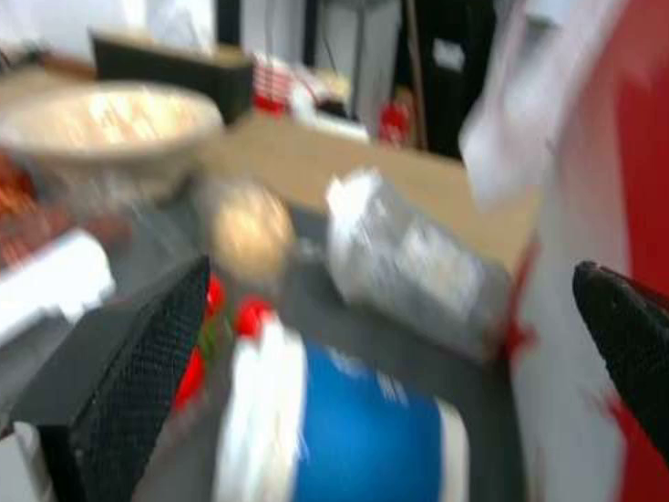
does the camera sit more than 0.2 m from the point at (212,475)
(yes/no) Yes
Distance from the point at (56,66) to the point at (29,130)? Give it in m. Roughly 0.407 m
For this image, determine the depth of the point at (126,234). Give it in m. Roughly 0.394 m
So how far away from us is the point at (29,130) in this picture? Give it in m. Roughly 0.456 m
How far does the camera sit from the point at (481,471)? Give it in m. Roughly 0.288 m
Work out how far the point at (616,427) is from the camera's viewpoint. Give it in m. Roughly 0.164 m
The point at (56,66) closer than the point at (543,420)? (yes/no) No
